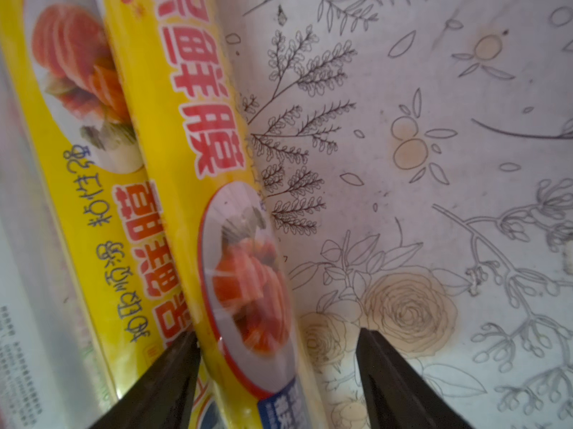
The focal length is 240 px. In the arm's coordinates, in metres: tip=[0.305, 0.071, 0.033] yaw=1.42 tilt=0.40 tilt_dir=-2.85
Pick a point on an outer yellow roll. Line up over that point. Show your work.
Outer yellow roll: pixel (220, 223)
Spot straight below the gripper: (277, 348)
Gap right in the picture ≈ -0.017 m
Gap up in the picture ≈ 0.049 m
Picture right, in the arm's axes = (cos(yaw), sin(yaw)) = (cos(1.42), sin(1.42)) = (0.150, 0.989)
Picture up, in the arm's axes = (-sin(yaw), cos(yaw)) = (-0.989, 0.150)
Move = gap right · picture right + gap up · picture up = -0.017 · (0.150, 0.989) + 0.049 · (-0.989, 0.150) = (-0.051, -0.009) m
New position = tip + move = (0.305, 0.071) + (-0.051, -0.009) = (0.254, 0.062) m
Length of the move = √((-0.051)² + (-0.009)²) = 0.052 m
Lined up before the move (within 0.02 m)? 0.052 ≥ 0.02, so no
